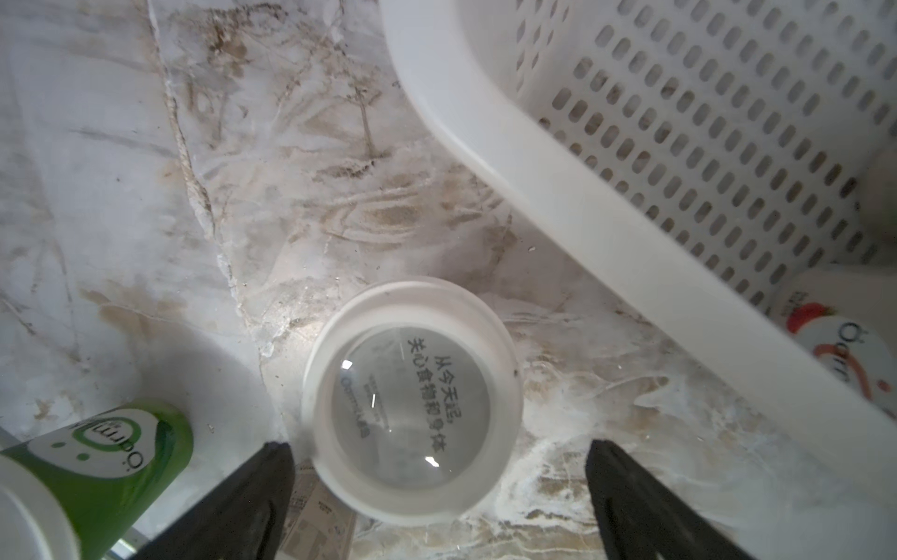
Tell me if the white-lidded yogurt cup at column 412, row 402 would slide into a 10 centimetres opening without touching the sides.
Yes
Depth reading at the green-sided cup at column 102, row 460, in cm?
13.5
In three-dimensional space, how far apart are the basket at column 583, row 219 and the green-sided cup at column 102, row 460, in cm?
20.6
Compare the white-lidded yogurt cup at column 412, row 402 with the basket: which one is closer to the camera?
basket
